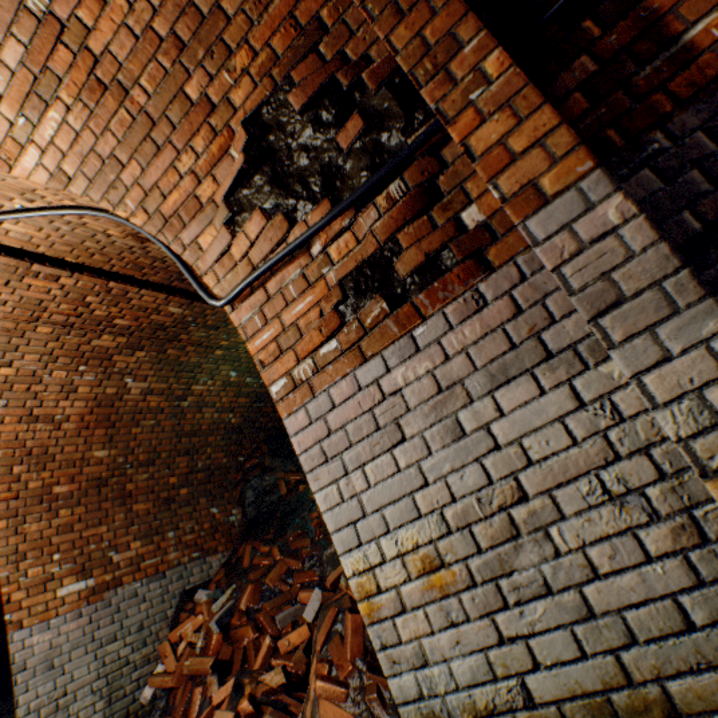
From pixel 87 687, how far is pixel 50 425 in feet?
9.19

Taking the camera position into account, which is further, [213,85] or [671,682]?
[213,85]

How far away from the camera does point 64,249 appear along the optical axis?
376cm

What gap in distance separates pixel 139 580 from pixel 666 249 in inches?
253

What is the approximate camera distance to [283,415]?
2058 millimetres

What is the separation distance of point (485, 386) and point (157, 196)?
2017 mm

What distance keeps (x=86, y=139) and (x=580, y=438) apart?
279cm

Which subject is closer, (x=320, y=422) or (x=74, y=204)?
(x=320, y=422)

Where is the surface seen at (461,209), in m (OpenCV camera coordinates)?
(0.40, -0.58, 1.63)

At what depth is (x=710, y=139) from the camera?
4.04ft

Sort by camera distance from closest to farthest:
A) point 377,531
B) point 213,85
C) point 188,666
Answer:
1. point 377,531
2. point 213,85
3. point 188,666

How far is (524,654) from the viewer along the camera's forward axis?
4.63ft

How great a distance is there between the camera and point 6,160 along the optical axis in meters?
2.44

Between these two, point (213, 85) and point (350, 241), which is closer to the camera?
point (350, 241)

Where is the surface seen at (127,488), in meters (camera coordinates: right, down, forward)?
(-3.07, 1.71, 5.80)

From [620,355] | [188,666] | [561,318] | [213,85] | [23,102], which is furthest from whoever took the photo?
[188,666]

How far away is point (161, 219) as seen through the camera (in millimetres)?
2380

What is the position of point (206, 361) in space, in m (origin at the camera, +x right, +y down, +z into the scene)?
(-2.21, 0.02, 6.29)

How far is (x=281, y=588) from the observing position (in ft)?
15.8

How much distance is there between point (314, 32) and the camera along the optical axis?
1845 mm

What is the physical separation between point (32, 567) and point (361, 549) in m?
4.83

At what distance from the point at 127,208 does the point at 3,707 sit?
4.83 meters

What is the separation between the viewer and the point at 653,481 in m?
1.26
